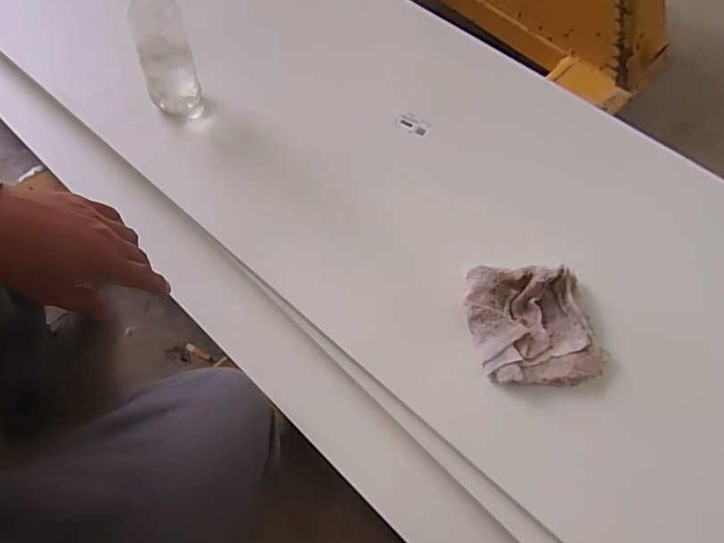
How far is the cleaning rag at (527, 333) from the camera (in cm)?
65.1
